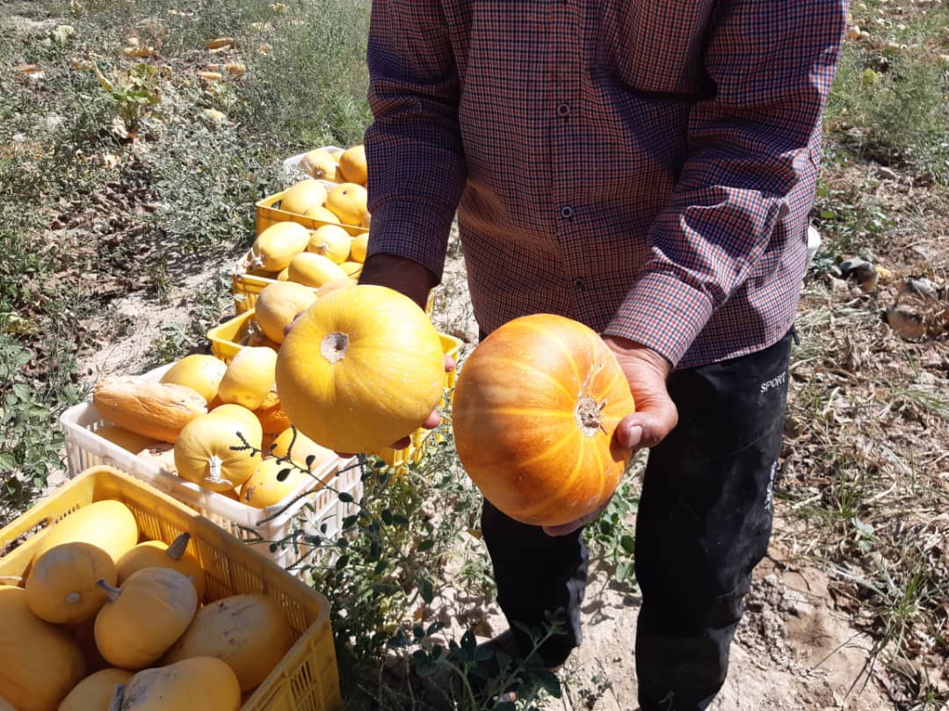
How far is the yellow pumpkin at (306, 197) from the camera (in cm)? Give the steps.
Opposite edges: (280, 208), (325, 186)
Real size ≈ 29.3 cm
Apparent size = √((325 − 280)² + (208 − 186)²) = 50 px
Focal length ≈ 760 px
Depth = focal length × real size / apparent size = 760 × 29.3 / 50 = 445.4 cm
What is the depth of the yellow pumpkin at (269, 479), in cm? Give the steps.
Opposite edges: (288, 461), (251, 507)
Real size ≈ 19.4 cm
Apparent size = √((288 − 251)² + (507 − 461)²) = 59 px
Depth = focal length × real size / apparent size = 760 × 19.4 / 59 = 249.9 cm
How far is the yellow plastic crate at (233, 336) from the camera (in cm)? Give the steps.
Opposite edges: (210, 349), (255, 326)
Real size ≈ 22.1 cm
Apparent size = √((255 − 210)² + (349 − 326)²) = 51 px
Depth = focal length × real size / apparent size = 760 × 22.1 / 51 = 329.3 cm
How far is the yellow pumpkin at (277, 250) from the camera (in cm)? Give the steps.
Opposite edges: (259, 267), (302, 225)
Real size ≈ 30.4 cm
Apparent size = √((302 − 259)² + (267 − 225)²) = 60 px
Depth = focal length × real size / apparent size = 760 × 30.4 / 60 = 385.1 cm
